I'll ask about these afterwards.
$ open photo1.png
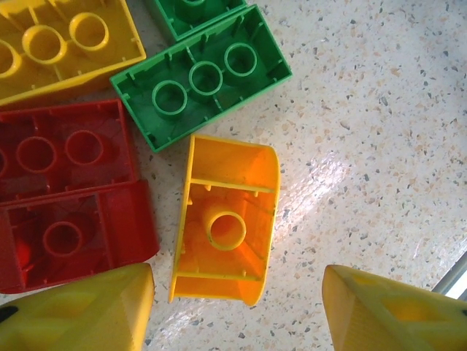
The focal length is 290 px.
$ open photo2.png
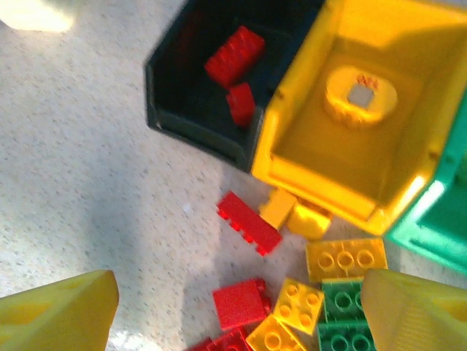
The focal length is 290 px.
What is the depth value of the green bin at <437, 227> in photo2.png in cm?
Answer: ~21.0 centimeters
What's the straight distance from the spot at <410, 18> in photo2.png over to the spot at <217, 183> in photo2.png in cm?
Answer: ~22.3 centimeters
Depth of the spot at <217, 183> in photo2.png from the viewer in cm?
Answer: ~29.5 centimeters
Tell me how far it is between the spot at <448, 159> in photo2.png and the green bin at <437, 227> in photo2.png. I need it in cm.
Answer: ~5.4 centimeters
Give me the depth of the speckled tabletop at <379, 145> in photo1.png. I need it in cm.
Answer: ~15.1 centimeters
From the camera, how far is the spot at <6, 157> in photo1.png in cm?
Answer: ~9.8 centimeters
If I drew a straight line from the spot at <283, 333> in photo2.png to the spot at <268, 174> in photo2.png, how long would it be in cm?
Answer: ~13.3 centimeters
